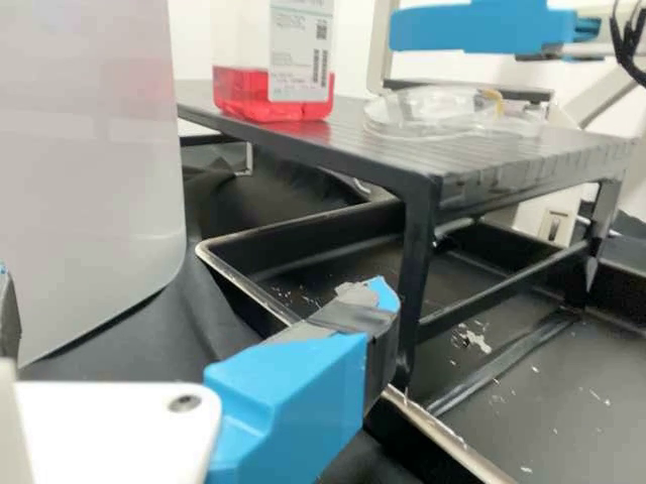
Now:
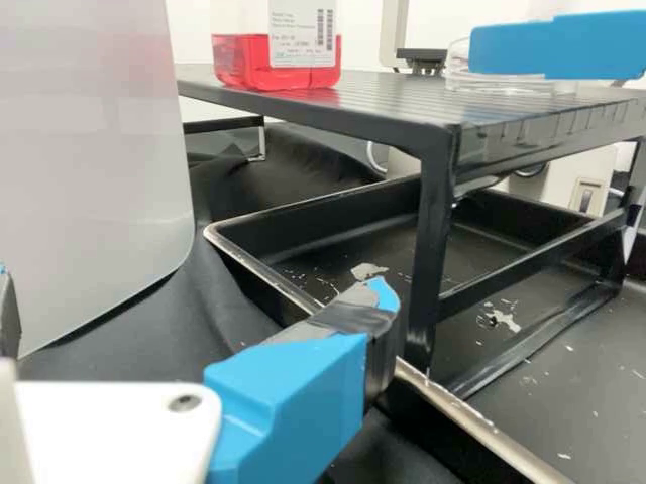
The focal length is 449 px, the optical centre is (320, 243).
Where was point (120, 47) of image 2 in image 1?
[126, 76]
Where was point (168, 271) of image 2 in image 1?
[158, 287]
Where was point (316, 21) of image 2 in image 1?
[312, 61]
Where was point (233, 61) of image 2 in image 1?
[233, 92]
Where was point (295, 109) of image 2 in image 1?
[291, 144]
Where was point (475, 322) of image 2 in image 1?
[450, 342]
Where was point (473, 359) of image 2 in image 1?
[447, 378]
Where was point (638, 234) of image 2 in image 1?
[599, 264]
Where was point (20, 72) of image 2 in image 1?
[33, 99]
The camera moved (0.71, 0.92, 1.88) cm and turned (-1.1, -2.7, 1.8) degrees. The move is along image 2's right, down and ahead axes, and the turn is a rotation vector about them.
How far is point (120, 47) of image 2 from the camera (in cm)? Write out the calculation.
Same point in image 1: (126, 76)
Lens distortion: small
Without the rotation = (126, 76) rotated by (1.1, 2.7, -1.8) degrees = (144, 75)
Disparity in y = 75 - 47 = 28 px
Pixels from centre = 75 - 243 = -168 px
Depth = (focal length · move down - pixels from centre · move ahead) / disparity = (449 · 0.92 - (-168) · 1.88) / 28 = (413.08 - (-315.84)) / 28 = 728.92 / 28 = 26.0 cm
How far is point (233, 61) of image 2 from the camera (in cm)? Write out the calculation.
Same point in image 1: (233, 92)
Lens distortion: small
Without the rotation = (233, 92) rotated by (1.1, 2.7, -1.8) degrees = (249, 86)
Disparity in y = 86 - 61 = 25 px
Pixels from centre = 86 - 243 = -157 px
Depth = (focal length · move down - pixels from centre · move ahead) / disparity = (449 · 0.92 - (-157) · 1.88) / 25 = (413.08 - (-295.16)) / 25 = 708.24 / 25 = 28.3 cm
